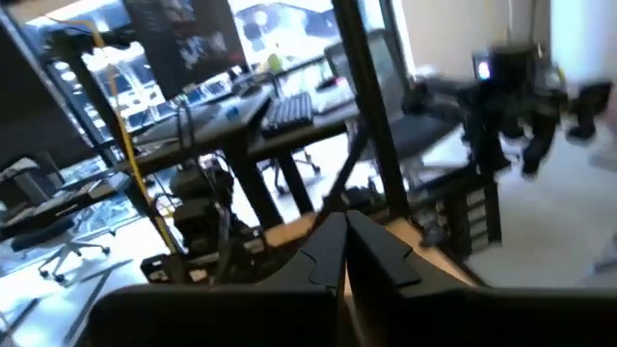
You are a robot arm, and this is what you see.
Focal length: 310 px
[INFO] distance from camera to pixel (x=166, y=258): 482 mm
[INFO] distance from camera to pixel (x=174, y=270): 476 mm
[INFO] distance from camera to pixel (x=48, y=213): 1805 mm
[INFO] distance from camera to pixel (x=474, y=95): 836 mm
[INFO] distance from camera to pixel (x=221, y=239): 477 mm
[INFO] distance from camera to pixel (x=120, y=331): 36 mm
